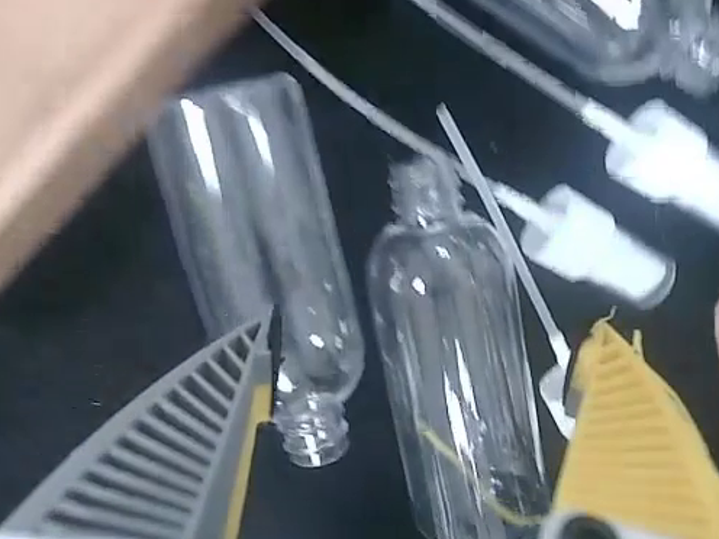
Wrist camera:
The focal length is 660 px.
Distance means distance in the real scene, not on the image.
Straight-line distance, pixel x=10, y=170 to pixel x=131, y=381?
Answer:
Roughly 8.2 centimeters
camera to pixel x=319, y=533 distance pls
Answer:
Roughly 23.7 centimeters
what depth is pixel x=716, y=189 at
Answer:
Roughly 20.8 centimeters
If you stretched a string from pixel x=22, y=258 straight to pixel x=692, y=349, how long would it be?
Answer:
Roughly 22.5 centimeters
Depth estimate for pixel x=131, y=381, please.
Answer:
Roughly 22.8 centimeters
How far back from the lens is pixel x=22, y=258?
Answer:
Roughly 21.7 centimeters
What distance is there between pixel x=716, y=189 and pixel x=319, y=533?
Answer:
Roughly 17.5 centimeters
